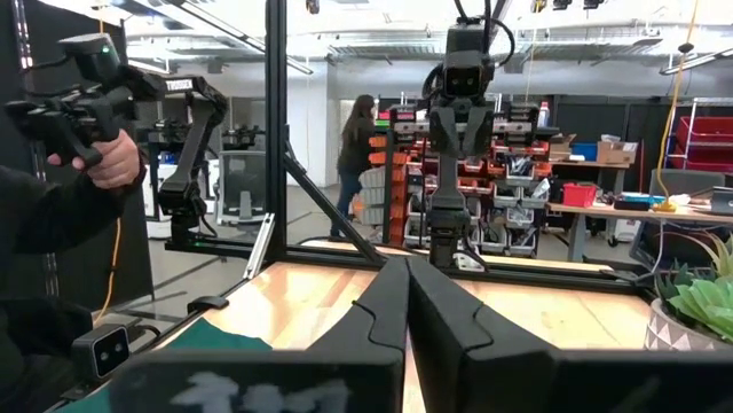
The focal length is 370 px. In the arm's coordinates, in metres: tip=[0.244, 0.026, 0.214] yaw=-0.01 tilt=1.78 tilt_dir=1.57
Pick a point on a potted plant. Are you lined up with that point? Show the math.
Potted plant: pixel (691, 321)
Where the gripper would land, going straight down: below the picture
Gap right in the picture ≈ 0.261 m
Gap up in the picture ≈ 0.185 m
Picture right, in the arm's axes = (cos(yaw), sin(yaw)) = (cos(-0.01), sin(-0.01)) = (1.000, -0.010)
Picture up, in the arm's axes = (-sin(yaw), cos(yaw)) = (0.010, 1.000)
Move = gap right · picture right + gap up · picture up = 0.261 · (1.000, -0.010) + 0.185 · (0.010, 1.000) = (0.263, 0.182) m
Goal = tip + move = (0.244, 0.026) + (0.263, 0.182) = (0.507, 0.208) m
Length of the move = √(0.263² + 0.182²) = 0.320 m
Lined up (within 0.02 m)? 0.320 ≥ 0.02, so no
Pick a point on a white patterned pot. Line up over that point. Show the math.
White patterned pot: pixel (670, 336)
Where the gripper would land, going straight down: below the picture
Gap right in the picture ≈ 0.248 m
Gap up in the picture ≈ 0.187 m
Picture right, in the arm's axes = (cos(yaw), sin(yaw)) = (cos(-0.01), sin(-0.01)) = (1.000, -0.010)
Picture up, in the arm's axes = (-sin(yaw), cos(yaw)) = (0.010, 1.000)
Move = gap right · picture right + gap up · picture up = 0.248 · (1.000, -0.010) + 0.187 · (0.010, 1.000) = (0.250, 0.185) m
Goal = tip + move = (0.244, 0.026) + (0.250, 0.185) = (0.494, 0.211) m
Length of the move = √(0.250² + 0.185²) = 0.311 m
Lined up already (within 0.02 m)? 0.311 ≥ 0.02, so no
